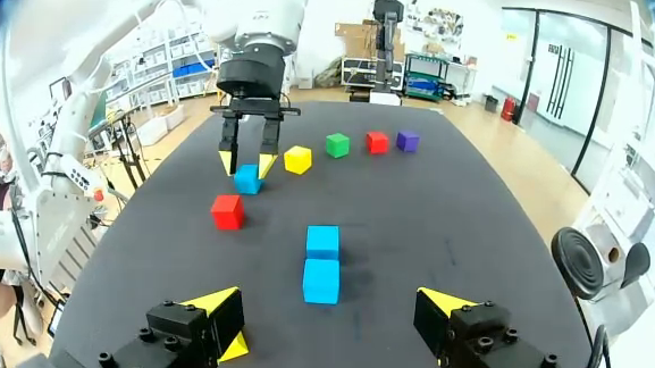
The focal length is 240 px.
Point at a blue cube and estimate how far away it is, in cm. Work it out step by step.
Pixel: (321, 275)
Edge pixels: (303, 281), (339, 281)
Apparent size = 339 - 303 = 36 px
Real size: about 3.0 cm
Distance = focal length * real size / apparent size = 240 * 3.0 / 36 = 20.0 cm
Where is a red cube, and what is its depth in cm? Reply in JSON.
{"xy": [228, 210], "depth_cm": 25.4}
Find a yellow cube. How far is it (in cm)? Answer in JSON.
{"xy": [299, 158], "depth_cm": 34.8}
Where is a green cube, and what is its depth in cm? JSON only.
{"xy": [336, 142], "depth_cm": 38.9}
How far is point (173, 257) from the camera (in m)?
0.231
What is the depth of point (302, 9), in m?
0.268
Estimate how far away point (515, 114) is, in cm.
330.0
